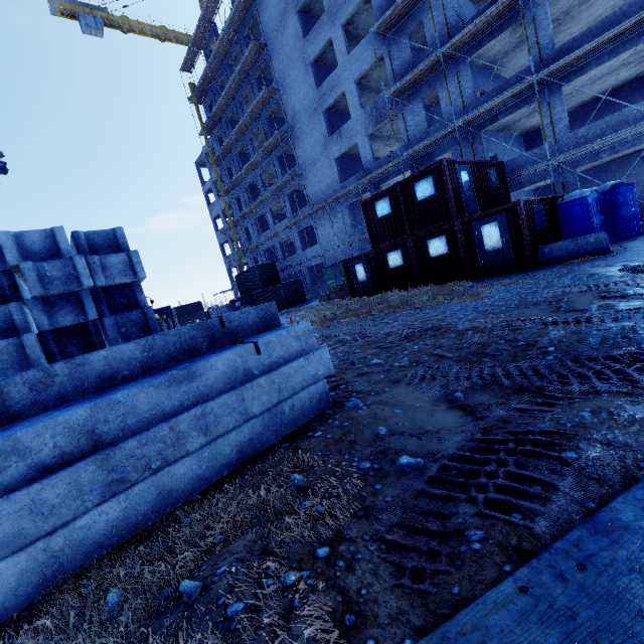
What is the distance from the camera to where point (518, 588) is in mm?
1438

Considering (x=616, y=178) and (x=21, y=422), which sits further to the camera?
(x=616, y=178)

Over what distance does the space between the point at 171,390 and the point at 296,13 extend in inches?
1401

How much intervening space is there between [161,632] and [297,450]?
1724 millimetres

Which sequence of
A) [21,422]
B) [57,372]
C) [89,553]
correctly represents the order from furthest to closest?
[57,372]
[21,422]
[89,553]

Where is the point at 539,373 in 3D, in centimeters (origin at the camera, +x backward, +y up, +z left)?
(-356, -57, -241)

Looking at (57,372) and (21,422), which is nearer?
(21,422)

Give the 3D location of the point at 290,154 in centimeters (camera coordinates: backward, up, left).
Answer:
(-3562, 1854, 351)

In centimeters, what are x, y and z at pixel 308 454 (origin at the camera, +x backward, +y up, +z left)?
(-299, -123, 13)

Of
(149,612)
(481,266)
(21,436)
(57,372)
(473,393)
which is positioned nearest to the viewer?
(149,612)

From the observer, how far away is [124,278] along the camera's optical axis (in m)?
4.18

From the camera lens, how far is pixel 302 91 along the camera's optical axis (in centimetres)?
2873

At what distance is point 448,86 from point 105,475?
25090 mm

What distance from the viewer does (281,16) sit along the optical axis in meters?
28.2

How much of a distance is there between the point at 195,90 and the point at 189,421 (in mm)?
48796

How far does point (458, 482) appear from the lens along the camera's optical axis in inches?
89.2

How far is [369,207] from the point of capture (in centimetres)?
1689

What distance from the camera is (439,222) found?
14289mm

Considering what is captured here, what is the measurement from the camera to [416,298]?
11453mm

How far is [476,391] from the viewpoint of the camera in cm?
372

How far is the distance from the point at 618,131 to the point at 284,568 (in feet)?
71.1

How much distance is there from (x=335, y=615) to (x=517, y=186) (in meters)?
22.3

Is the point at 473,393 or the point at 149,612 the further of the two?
the point at 473,393
